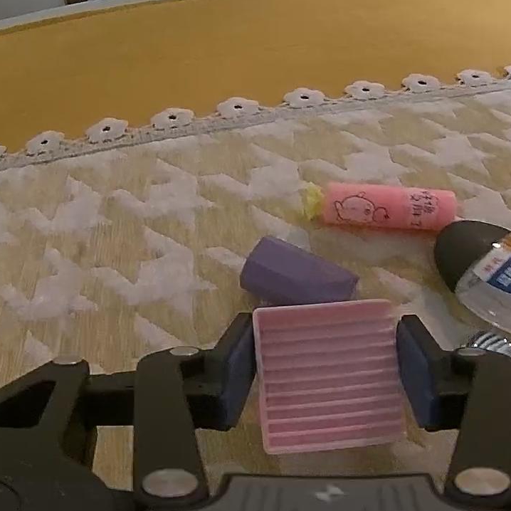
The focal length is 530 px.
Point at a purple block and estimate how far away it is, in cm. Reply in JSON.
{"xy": [297, 277], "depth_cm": 18.1}
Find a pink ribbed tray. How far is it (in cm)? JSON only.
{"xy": [329, 376], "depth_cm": 14.2}
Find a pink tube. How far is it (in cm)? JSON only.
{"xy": [390, 209], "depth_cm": 20.6}
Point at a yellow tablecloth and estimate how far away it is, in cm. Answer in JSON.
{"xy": [262, 45], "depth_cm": 32.8}
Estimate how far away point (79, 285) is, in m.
0.188
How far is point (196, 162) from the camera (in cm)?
24.3
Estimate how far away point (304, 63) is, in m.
0.312
